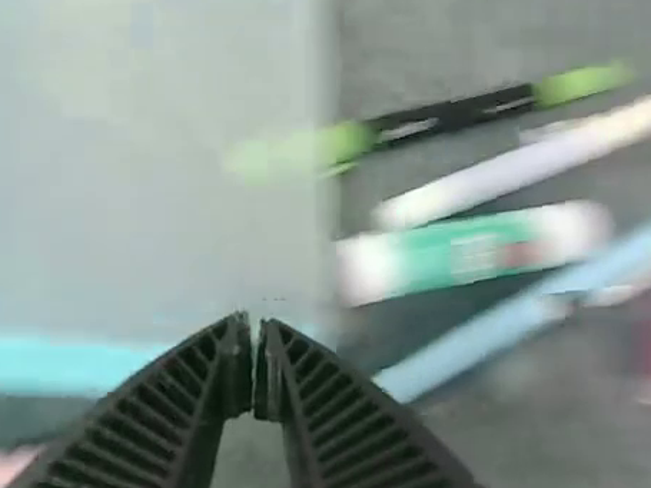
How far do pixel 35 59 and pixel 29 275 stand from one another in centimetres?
6.5

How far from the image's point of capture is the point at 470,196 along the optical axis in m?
0.213

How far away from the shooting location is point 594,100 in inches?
9.30

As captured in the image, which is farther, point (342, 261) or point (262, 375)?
point (342, 261)

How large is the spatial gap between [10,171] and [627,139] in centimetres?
20.3

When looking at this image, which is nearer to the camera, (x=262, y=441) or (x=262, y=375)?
(x=262, y=375)

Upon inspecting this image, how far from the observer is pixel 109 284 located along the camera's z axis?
0.605ft

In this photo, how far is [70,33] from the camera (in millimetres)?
194

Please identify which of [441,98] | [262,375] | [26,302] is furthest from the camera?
[441,98]

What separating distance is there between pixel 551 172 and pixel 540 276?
0.037 meters

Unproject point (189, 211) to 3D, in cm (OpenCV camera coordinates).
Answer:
(-4.1, -1.0, 19.3)

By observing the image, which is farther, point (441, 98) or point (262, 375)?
point (441, 98)

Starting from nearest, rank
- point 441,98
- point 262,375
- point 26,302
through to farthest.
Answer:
point 262,375, point 26,302, point 441,98

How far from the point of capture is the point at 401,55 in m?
0.219

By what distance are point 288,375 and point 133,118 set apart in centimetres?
11.3

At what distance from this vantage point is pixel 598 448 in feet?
0.691

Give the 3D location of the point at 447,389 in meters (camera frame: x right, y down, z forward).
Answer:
(0.037, 0.045, 0.201)

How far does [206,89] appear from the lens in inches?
7.90

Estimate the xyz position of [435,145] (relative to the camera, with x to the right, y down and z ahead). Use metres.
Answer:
(0.037, -0.033, 0.215)

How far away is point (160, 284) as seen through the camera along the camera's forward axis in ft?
0.614

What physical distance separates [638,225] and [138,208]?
0.169m

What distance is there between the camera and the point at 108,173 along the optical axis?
190 mm

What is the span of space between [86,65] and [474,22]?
0.436 ft
